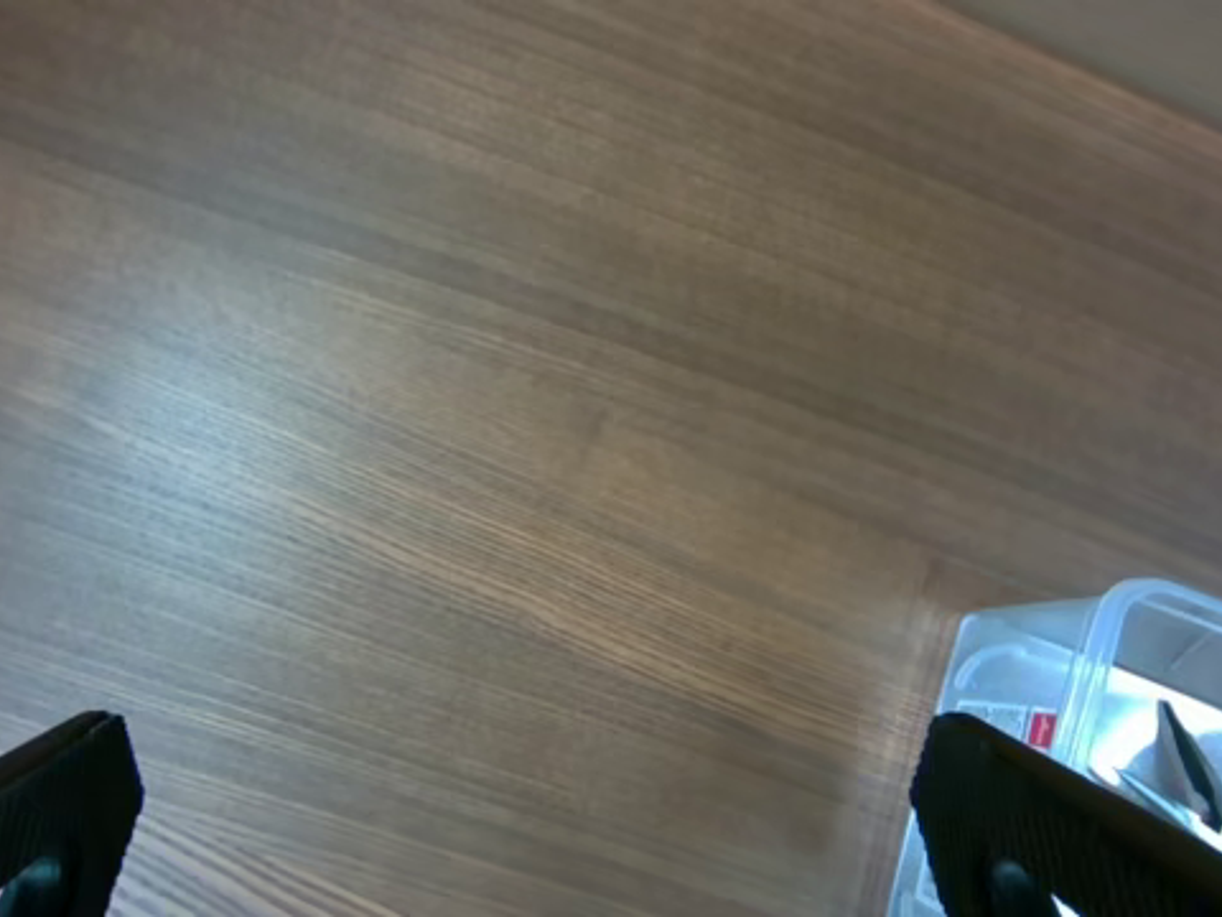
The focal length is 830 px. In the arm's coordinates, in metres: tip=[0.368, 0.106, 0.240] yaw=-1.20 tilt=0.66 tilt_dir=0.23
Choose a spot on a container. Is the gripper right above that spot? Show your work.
Container: at (1060, 673)
Where the gripper would land: (463, 662)
Gap right in the image ≈ 0.206 m
Gap up in the image ≈ -0.001 m
Image right, in the arm's axes = (cos(yaw), sin(yaw)) = (cos(-1.20), sin(-1.20)) = (0.362, -0.932)
Image up, in the arm's axes = (-sin(yaw), cos(yaw)) = (0.932, 0.362)
Move = gap right · image right + gap up · image up = 0.206 · (0.362, -0.932) + (-0.001) · (0.932, 0.362) = (0.074, -0.192) m
Goal = tip + move = (0.368, 0.106) + (0.074, -0.192) = (0.442, -0.086) m
Length of the move = √(0.074² + (-0.192)²) = 0.206 m
Lined up (within 0.02 m)? 0.206 ≥ 0.02, so no
